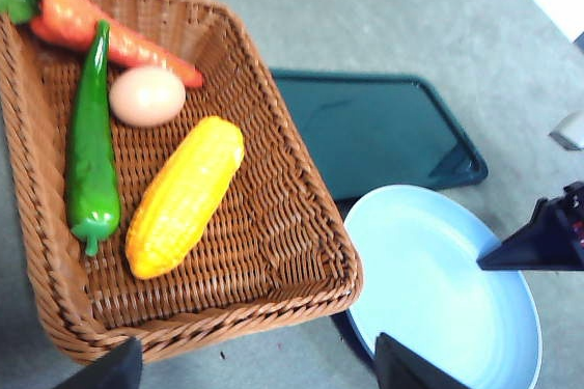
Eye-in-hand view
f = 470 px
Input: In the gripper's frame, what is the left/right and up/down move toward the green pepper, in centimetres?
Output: left: 11.1; up: 1.3
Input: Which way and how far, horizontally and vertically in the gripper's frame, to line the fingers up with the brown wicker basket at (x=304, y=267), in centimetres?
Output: right: 3.1; down: 6.9
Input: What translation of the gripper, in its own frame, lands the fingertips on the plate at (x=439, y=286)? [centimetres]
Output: right: 16.2; down: 12.3; forward: 28.0
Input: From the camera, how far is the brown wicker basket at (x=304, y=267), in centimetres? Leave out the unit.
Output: 33.8
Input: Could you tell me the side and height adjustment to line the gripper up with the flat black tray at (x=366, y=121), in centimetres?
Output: right: 11.6; up: 0.6
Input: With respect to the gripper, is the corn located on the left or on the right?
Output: left
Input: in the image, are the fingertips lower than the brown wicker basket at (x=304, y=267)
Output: yes
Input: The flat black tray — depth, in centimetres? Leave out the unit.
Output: 51.7
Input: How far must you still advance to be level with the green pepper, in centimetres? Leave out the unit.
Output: 20.5
